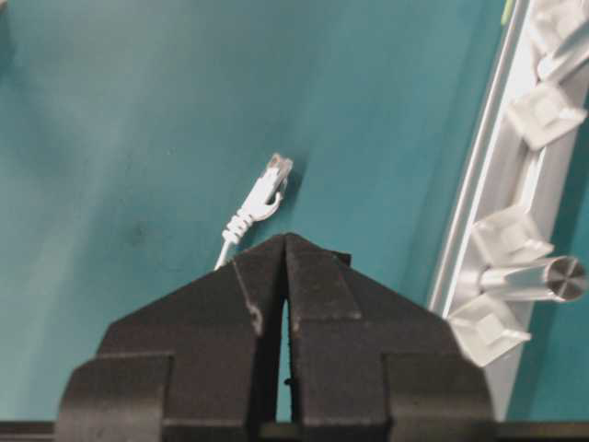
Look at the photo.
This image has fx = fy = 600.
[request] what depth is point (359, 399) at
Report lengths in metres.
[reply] 0.071 m
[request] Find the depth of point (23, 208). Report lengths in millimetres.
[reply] 239 mm
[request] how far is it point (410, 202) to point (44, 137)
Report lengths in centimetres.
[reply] 15.1 cm
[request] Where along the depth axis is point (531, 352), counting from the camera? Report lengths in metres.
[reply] 0.230 m
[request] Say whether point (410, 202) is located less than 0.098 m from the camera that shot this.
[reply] nope
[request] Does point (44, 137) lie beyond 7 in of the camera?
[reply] yep
